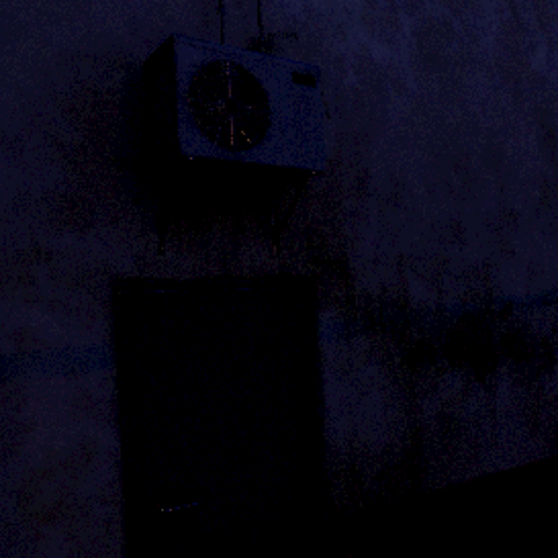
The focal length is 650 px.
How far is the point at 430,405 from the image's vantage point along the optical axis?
13.7 ft

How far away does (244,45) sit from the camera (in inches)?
145

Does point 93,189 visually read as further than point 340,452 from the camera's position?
No

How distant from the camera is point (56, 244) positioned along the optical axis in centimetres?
310

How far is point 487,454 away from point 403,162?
2.11 m

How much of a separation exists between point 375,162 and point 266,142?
1.10 meters

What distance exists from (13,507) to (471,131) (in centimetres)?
360

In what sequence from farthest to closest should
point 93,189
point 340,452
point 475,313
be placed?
point 475,313 → point 340,452 → point 93,189

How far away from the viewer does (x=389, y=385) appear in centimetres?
401

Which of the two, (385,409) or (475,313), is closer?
(385,409)

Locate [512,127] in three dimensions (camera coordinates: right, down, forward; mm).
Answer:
(1763, -1126, 4789)

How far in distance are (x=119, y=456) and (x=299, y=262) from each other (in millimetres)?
1401

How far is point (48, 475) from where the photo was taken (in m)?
2.99

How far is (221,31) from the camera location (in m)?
3.60

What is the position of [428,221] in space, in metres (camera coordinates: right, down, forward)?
(1.01, -0.37, 4.28)

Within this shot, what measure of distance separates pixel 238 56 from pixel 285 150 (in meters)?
0.47

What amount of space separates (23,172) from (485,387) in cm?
316

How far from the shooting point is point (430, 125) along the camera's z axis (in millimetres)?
4353

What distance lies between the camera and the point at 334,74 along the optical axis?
3976 mm

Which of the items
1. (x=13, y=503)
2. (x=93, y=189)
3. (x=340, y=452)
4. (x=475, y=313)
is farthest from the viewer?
(x=475, y=313)

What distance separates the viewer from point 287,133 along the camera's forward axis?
10.7 ft

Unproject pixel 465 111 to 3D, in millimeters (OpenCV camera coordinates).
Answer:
(1326, -1168, 4537)
